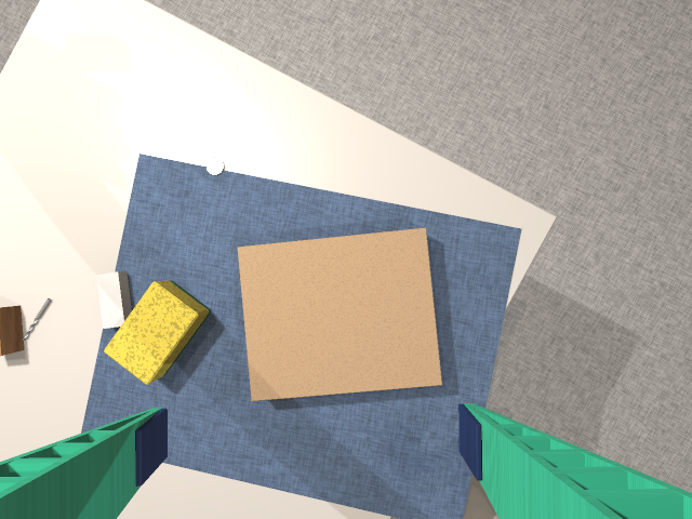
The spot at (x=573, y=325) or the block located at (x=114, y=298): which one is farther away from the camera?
the spot at (x=573, y=325)

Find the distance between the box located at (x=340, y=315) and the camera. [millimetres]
approx. 421 millimetres

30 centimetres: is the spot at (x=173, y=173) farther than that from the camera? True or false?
true

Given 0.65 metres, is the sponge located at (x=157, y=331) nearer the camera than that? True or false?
true

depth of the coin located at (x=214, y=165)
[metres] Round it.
approx. 0.47 metres

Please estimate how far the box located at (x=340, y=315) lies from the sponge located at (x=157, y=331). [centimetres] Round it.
approx. 22 centimetres

